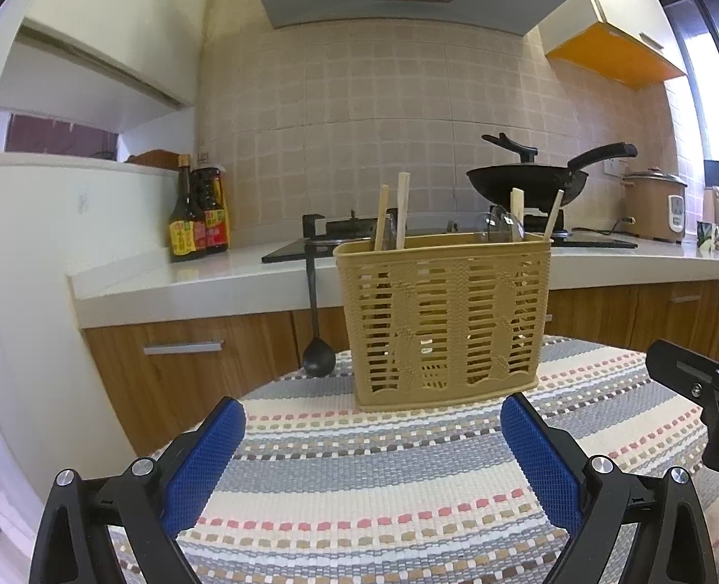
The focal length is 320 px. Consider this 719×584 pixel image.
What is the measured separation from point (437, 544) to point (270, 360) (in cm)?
33.5

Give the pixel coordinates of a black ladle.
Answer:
(317, 330)

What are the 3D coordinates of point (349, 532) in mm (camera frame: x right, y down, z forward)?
(-8, 146, 155)

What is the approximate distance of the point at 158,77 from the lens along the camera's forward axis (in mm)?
586

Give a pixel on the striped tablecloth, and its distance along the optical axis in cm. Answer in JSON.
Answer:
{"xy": [374, 486], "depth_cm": 19.2}

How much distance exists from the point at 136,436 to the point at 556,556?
660 mm

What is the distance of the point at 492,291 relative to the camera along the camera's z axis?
0.794ft

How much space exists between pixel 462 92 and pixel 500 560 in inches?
43.90

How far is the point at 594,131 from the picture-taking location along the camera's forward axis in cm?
87.0

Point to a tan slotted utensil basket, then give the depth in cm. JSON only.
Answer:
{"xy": [444, 325], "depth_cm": 25.0}

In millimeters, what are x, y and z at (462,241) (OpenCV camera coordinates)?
(100, -51, 300)

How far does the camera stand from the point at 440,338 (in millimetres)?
254

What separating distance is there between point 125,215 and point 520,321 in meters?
0.737

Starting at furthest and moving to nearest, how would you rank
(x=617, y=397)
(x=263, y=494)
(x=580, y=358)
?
(x=580, y=358) > (x=617, y=397) > (x=263, y=494)

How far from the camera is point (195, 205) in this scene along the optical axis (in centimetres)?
71.0

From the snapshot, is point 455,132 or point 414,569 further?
point 455,132

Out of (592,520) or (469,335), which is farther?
(469,335)

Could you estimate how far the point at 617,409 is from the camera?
0.207 m

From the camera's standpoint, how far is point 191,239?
68.6 centimetres

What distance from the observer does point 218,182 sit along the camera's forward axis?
2.679 feet
